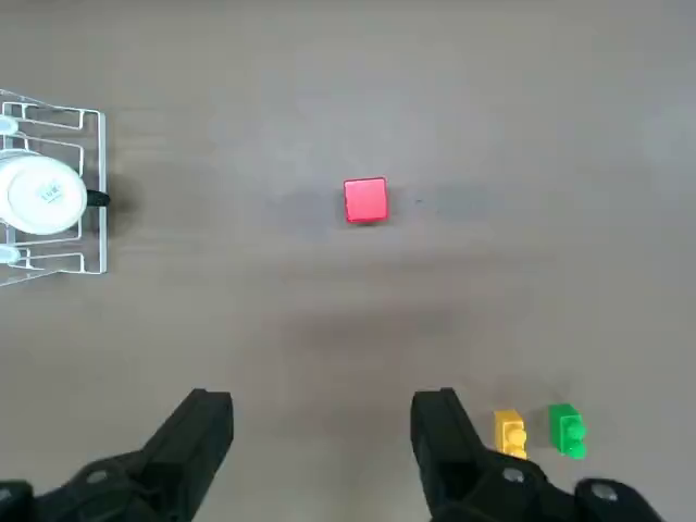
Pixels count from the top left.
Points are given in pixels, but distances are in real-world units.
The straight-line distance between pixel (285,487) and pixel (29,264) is 51 centimeters.
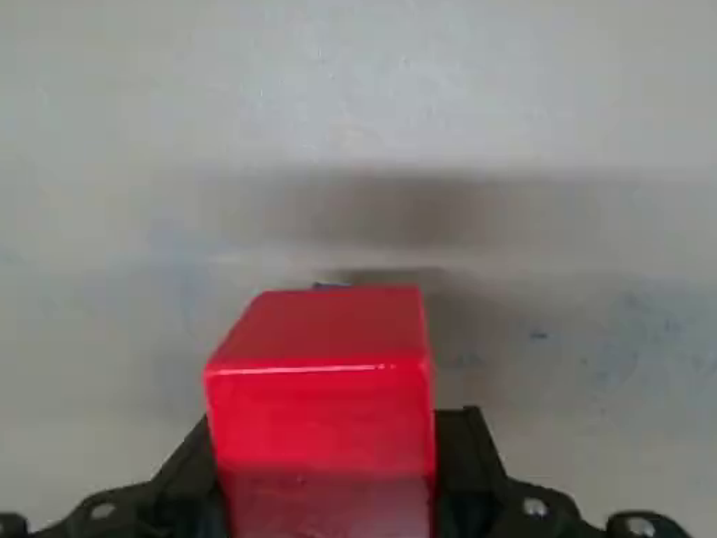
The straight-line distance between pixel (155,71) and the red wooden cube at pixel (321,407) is 17 centimeters.
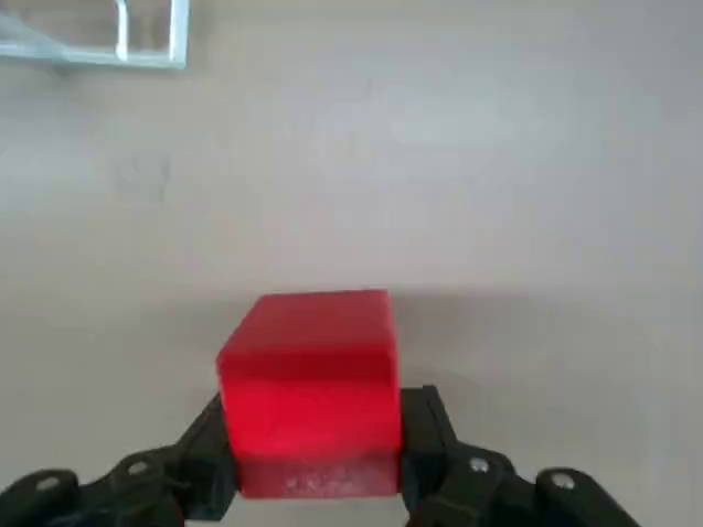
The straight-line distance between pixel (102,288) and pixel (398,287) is 17 centimeters.
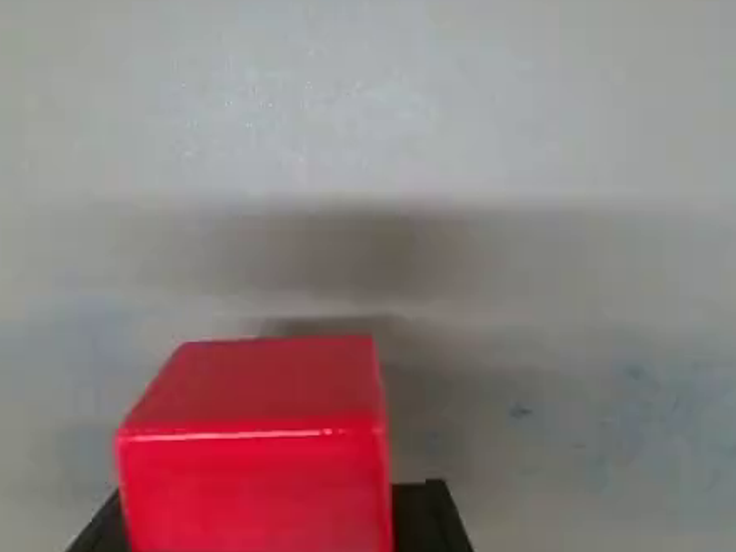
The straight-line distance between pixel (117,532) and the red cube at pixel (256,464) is 3 centimeters.
